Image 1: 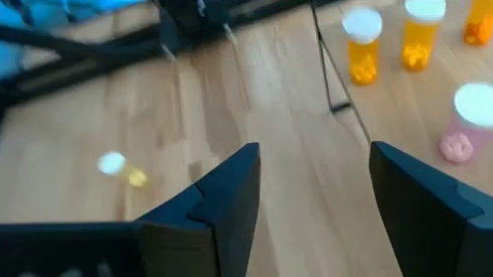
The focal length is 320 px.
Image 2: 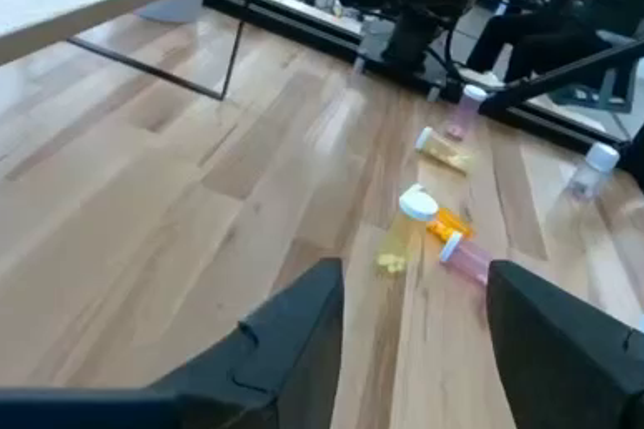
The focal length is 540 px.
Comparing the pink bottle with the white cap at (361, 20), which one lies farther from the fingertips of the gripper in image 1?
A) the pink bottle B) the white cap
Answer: B) the white cap
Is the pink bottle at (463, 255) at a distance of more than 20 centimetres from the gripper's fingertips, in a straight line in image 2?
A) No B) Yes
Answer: B) Yes
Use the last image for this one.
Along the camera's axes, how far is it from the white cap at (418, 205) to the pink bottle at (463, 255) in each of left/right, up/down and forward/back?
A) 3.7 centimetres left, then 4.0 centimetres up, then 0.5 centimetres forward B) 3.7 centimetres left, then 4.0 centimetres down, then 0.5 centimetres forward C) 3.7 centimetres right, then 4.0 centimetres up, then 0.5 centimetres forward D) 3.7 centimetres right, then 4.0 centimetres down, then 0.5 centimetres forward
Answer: D) 3.7 centimetres right, then 4.0 centimetres down, then 0.5 centimetres forward
